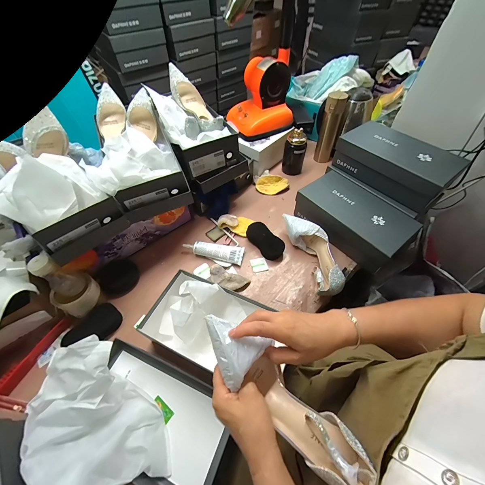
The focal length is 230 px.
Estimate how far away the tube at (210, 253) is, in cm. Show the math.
Endpoints: (183, 246), (243, 254)
True size ≈ 17.8 cm
Apparent size = √((243 - 183)² + (254 - 246)²) = 61 px
Distance = focal length × true size / apparent size = 230 × 17.8 / 61 = 67.1 cm
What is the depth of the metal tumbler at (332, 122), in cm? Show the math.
Endpoints: (339, 90), (318, 162)
True size ≈ 27.9 cm
Apparent size = √((339 - 318)² + (162 - 90)²) = 75 px
Distance = focal length × true size / apparent size = 230 × 27.9 / 75 = 85.6 cm
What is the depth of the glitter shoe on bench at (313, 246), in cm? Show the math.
Endpoints: (291, 215), (332, 296)
True size ≈ 24.6 cm
Apparent size = √((332 - 291)² + (296 - 215)²) = 91 px
Distance = focal length × true size / apparent size = 230 × 24.6 / 91 = 62.2 cm
